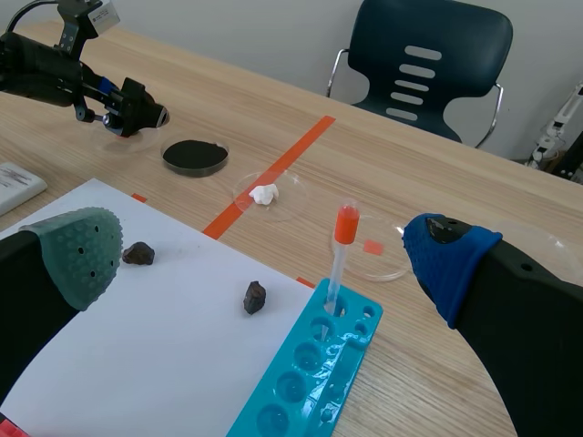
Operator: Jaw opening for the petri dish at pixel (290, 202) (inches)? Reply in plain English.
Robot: A grasp on the petri dish at pixel (290, 202) requires a jaw opening of about 3.6 inches.
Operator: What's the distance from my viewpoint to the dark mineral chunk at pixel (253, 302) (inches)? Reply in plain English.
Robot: The scene depth at the dark mineral chunk at pixel (253, 302) is 12.3 inches.
